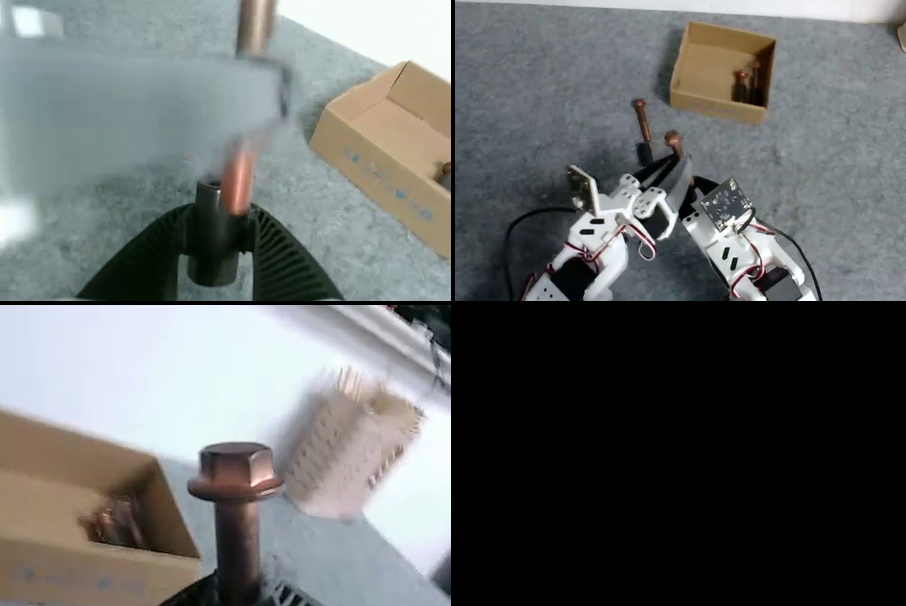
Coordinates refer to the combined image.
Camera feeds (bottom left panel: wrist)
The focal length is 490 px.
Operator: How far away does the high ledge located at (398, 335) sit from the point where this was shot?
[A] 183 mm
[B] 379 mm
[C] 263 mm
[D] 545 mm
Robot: D
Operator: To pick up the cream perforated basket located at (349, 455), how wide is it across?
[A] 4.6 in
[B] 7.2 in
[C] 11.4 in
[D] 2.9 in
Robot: A
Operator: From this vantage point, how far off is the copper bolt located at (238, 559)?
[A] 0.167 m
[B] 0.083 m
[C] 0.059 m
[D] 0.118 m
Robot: D
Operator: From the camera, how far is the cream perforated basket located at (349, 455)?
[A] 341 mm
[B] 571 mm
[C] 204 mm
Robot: B
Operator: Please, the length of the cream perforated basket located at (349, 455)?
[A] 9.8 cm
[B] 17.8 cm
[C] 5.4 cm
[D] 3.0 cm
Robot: B
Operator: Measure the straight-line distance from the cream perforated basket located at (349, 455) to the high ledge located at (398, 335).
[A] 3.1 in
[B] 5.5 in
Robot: B
